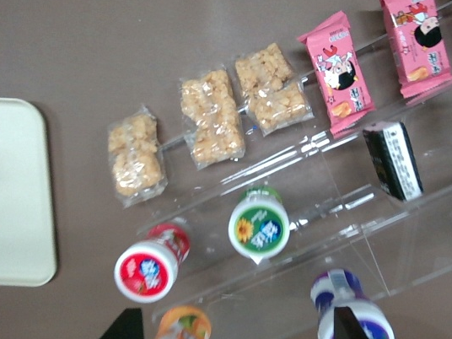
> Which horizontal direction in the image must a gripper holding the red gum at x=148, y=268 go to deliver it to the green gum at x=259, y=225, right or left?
right
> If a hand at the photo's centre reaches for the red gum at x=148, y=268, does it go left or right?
left
